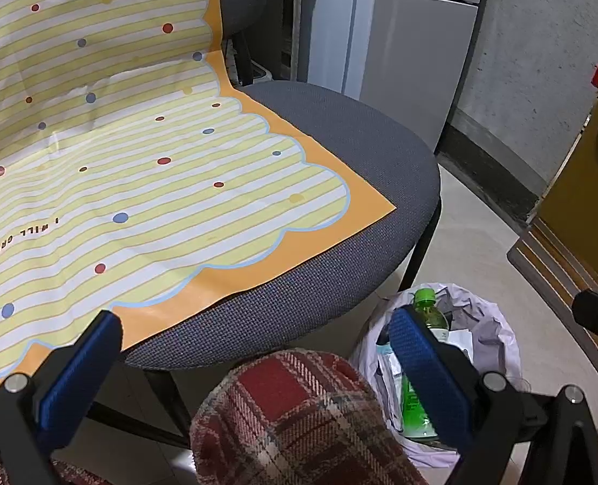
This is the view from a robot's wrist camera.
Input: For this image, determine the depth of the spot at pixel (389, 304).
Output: 456mm
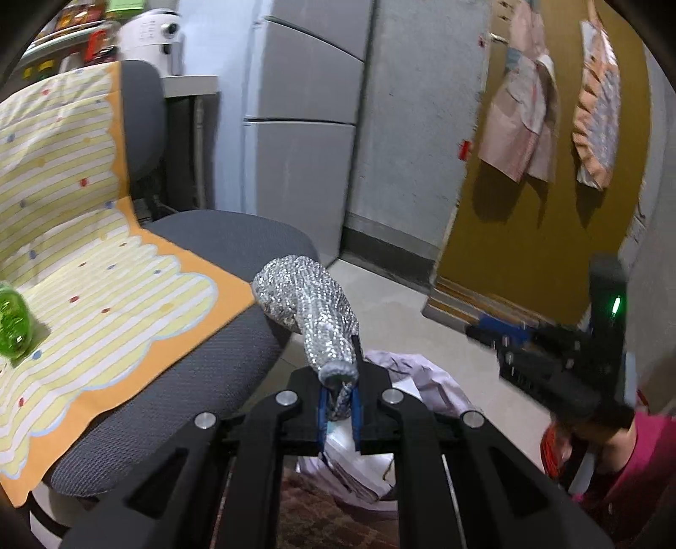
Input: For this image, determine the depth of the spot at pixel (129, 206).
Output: 339mm
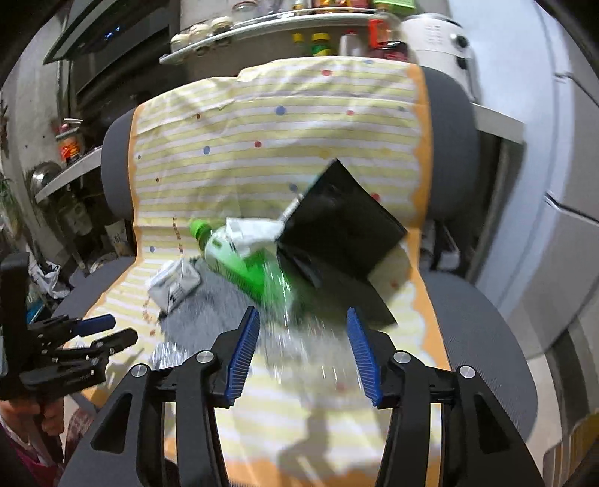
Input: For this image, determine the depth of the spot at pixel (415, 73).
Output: 249mm
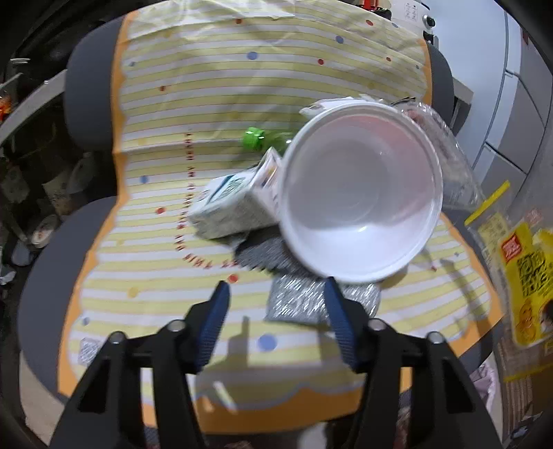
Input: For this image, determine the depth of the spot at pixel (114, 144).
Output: 261mm
